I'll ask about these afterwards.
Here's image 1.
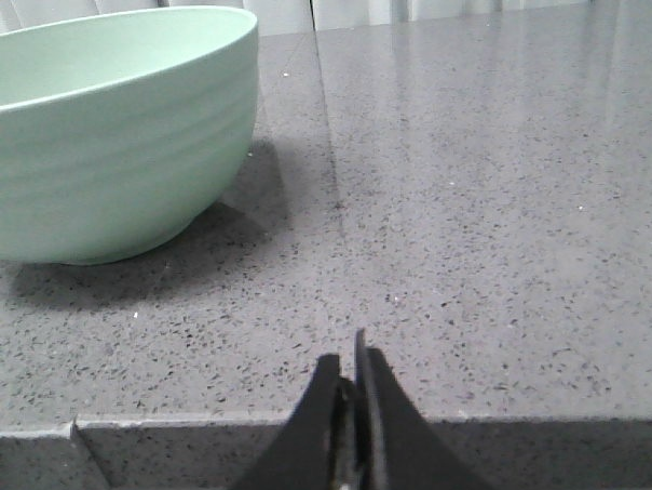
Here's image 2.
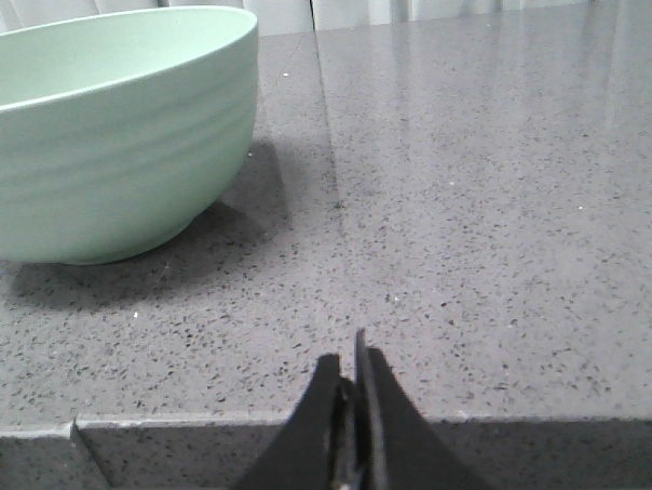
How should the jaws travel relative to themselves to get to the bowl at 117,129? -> left by 8.7 cm, up by 4.2 cm, forward by 10.2 cm
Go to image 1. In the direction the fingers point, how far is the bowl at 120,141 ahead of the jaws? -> about 10.4 cm
